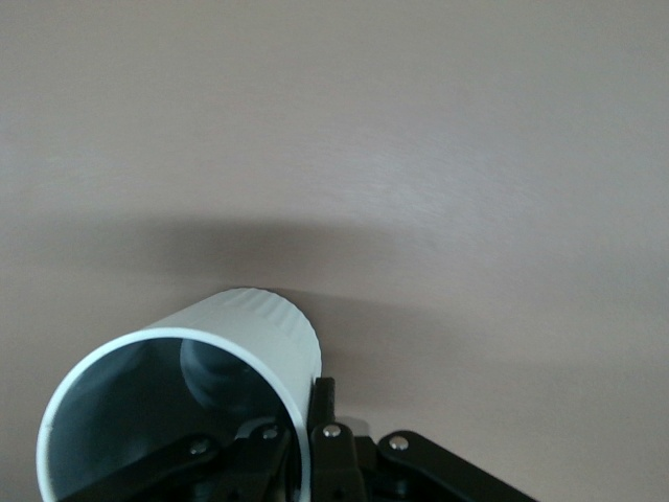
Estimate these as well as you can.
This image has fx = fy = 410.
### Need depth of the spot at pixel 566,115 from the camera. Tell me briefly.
8.0 inches or so.

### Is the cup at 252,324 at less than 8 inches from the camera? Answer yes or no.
yes

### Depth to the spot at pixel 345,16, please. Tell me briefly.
Roughly 7.9 inches.

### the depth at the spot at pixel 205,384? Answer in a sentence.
That's 8.0 inches.

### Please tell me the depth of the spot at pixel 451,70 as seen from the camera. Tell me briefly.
About 7.9 inches from the camera.

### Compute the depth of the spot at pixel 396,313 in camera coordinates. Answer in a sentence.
It's 8.4 inches away.

